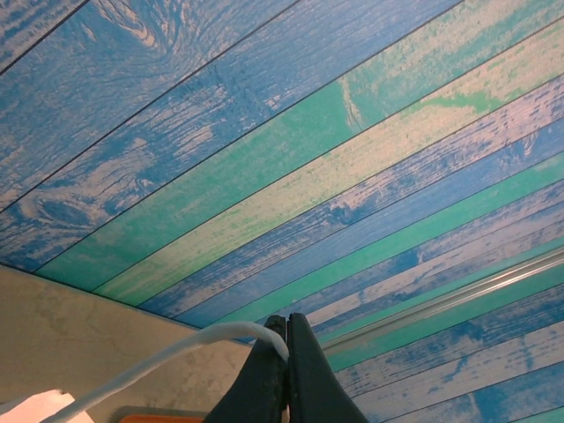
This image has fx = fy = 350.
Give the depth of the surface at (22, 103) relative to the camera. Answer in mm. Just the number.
311
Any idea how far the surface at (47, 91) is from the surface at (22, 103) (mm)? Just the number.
26
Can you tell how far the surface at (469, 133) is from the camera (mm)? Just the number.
499
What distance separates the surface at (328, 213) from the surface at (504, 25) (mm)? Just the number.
332
